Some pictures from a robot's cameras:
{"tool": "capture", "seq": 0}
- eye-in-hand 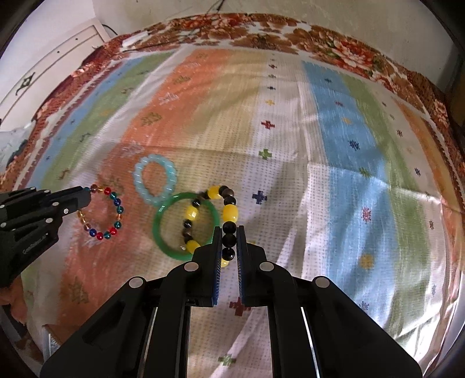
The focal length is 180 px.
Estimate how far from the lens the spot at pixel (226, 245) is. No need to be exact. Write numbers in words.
One hundred fourteen millimetres.

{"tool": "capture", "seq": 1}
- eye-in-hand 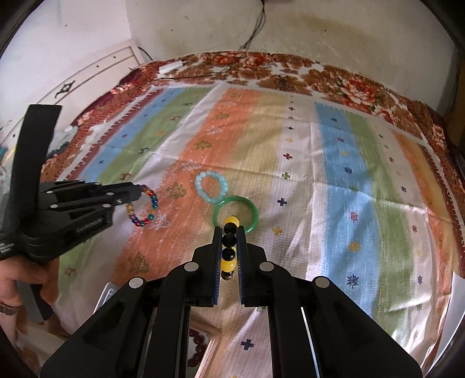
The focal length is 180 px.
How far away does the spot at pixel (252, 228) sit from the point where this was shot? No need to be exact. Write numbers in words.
Two hundred sixty-seven millimetres.

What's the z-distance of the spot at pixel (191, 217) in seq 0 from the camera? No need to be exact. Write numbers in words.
One hundred eighty-one millimetres.

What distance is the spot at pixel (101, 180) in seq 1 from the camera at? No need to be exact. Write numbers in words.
Three hundred forty-five millimetres.

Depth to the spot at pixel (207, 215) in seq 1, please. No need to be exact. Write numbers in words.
Two hundred eighty-nine millimetres.

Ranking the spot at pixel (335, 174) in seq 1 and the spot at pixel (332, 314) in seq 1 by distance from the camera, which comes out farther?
The spot at pixel (335, 174) in seq 1.

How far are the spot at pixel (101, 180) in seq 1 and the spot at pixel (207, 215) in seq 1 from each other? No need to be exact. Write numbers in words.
Two hundred eighty-five millimetres.

